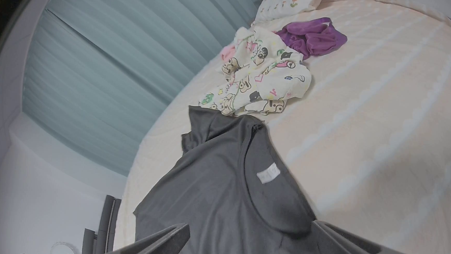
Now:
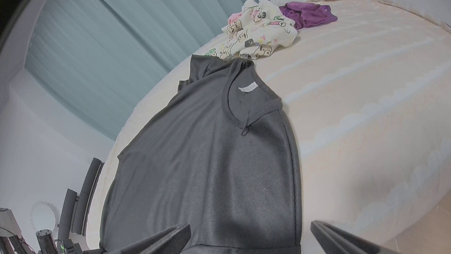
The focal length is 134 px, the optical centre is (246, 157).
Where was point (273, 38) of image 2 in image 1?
[286, 93]
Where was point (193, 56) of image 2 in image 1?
[191, 107]
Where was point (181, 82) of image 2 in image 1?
[183, 135]
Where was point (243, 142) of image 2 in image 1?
out of view
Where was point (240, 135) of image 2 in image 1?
[273, 250]
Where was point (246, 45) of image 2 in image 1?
[252, 100]
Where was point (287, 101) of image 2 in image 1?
[321, 207]
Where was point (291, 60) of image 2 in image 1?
[313, 126]
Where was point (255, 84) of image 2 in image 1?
[276, 168]
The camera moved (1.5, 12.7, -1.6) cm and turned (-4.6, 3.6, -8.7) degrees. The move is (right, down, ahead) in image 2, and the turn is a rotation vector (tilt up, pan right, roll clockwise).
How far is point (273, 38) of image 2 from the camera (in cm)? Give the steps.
Match in image 1: (286, 93)
Lens distortion: too large to triangulate
Depth by eye ≈ 21.3 cm
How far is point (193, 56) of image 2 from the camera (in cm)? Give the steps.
Match in image 1: (191, 107)
Lens distortion: too large to triangulate
Depth by eye ≈ 34.6 cm
